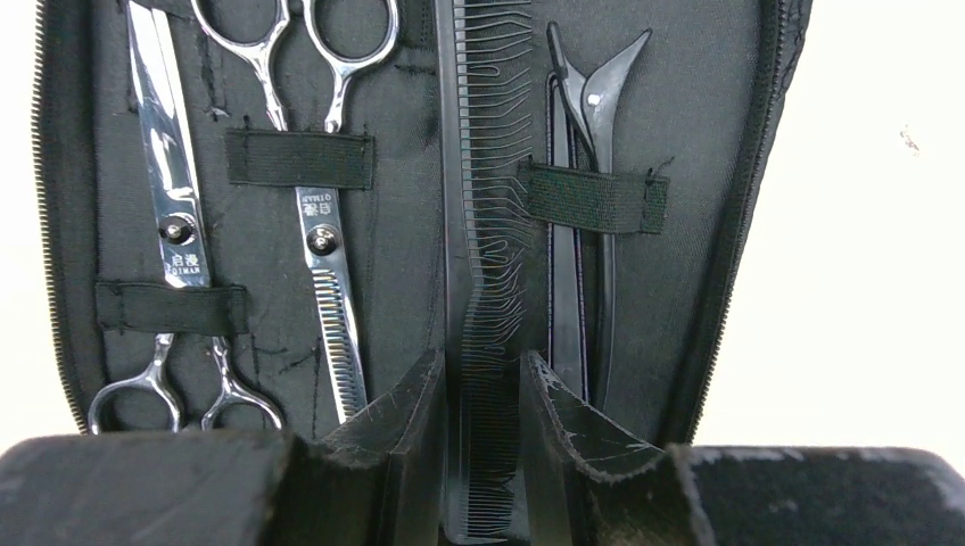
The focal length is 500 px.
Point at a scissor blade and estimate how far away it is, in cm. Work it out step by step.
Pixel: (168, 154)
Endpoints: (143, 147), (190, 140)
Span in the image = √((190 − 143)² + (147 − 140)²) = 48 px
Physical span ≈ 1.3 cm
Distance = focal length × physical span ÷ span in the image = 500 × 1.3 ÷ 48 = 13.5 cm
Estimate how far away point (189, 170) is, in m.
0.140
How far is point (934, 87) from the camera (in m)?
0.161
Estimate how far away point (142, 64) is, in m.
0.132
